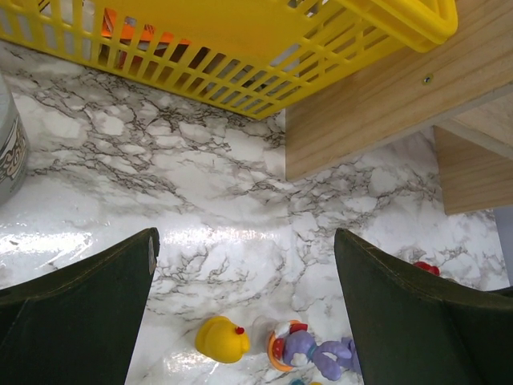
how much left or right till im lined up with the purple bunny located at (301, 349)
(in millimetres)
Best guess: 48 mm right.
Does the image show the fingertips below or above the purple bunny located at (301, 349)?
The fingertips appear above the purple bunny located at (301, 349) in the image.
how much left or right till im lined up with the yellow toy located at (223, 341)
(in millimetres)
Best guess: 26 mm left.
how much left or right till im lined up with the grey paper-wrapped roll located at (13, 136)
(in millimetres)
Best guess: 157 mm left.
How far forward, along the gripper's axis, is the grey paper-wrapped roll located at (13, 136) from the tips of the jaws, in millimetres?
The grey paper-wrapped roll located at (13, 136): 81 mm.
